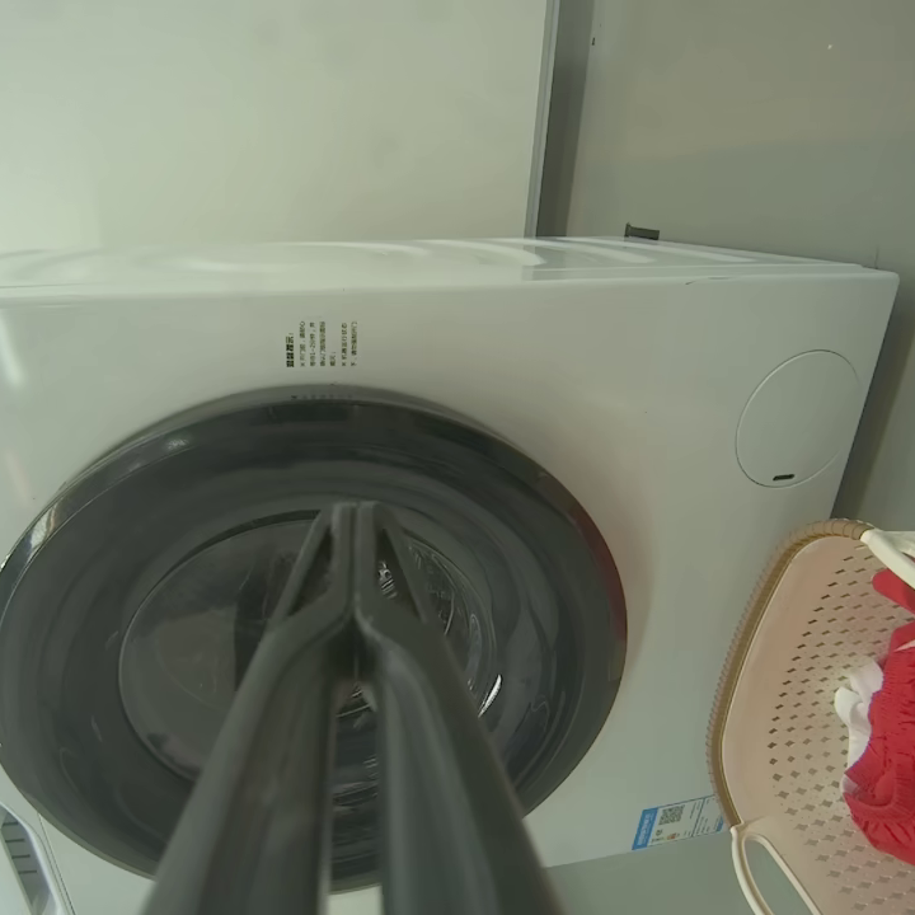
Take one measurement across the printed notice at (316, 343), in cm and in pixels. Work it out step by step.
Physical size ≈ 4.8 cm
Endpoints: (284, 343), (360, 343)
Size in the image = 360 − 284 = 76 px
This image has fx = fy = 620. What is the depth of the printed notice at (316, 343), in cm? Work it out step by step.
Depth = focal length × physical size ÷ size in the image = 620 × 4.8 ÷ 76 = 39.2 cm
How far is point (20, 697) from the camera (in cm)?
44.6
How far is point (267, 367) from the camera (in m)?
0.399
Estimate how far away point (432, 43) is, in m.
0.882
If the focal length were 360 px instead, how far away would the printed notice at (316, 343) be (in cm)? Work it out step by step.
Depth = focal length × physical size ÷ size in the image = 360 × 4.8 ÷ 76 = 22.7 cm
